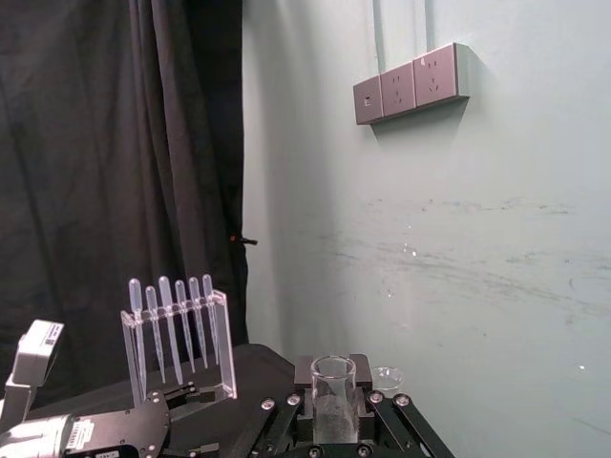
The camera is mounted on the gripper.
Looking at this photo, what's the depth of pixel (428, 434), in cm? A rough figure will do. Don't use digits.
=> thirteen centimetres
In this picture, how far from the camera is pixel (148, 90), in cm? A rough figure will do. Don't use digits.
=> ninety-four centimetres
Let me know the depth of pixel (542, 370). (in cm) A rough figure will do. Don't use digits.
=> sixty centimetres
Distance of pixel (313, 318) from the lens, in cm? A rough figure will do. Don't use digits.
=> one hundred twenty centimetres
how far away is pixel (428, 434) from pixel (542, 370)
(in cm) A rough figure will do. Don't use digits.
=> fifty-nine centimetres
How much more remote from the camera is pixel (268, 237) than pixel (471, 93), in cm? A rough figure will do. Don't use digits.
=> seventy-five centimetres
